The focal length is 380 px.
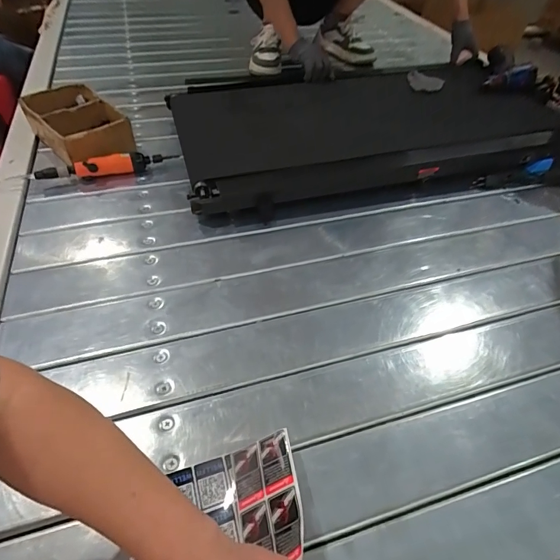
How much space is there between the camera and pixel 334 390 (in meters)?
0.531

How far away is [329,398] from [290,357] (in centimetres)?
7.9

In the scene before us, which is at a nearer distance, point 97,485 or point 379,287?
point 97,485

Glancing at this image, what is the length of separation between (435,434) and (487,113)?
1030 millimetres

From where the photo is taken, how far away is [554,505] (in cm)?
44.7

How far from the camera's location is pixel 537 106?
1.082 m

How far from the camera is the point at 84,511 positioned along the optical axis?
0.847ft

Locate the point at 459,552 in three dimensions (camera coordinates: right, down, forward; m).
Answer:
(0.194, 0.295, 0.408)

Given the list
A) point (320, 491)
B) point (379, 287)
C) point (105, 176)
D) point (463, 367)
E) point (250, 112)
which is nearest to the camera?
point (320, 491)

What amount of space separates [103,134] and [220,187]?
0.300m

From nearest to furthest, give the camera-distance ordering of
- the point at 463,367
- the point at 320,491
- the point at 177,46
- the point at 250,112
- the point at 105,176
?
the point at 320,491
the point at 463,367
the point at 105,176
the point at 250,112
the point at 177,46

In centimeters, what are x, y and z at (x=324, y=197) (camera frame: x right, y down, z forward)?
(9.4, -17.4, 79.7)

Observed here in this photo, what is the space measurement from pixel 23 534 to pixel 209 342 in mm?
298

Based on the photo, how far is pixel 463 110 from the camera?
3.739 ft

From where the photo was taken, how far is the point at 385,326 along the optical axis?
0.602m

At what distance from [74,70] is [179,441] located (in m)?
1.345

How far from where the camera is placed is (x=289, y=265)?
695 mm

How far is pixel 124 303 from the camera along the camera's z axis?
62.0cm

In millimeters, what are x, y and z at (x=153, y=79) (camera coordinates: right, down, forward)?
(-424, -671, 1261)

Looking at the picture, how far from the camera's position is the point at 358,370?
1.814 feet

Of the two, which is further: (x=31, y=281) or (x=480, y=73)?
(x=480, y=73)

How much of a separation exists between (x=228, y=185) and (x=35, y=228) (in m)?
0.383

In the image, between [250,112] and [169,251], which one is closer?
[169,251]
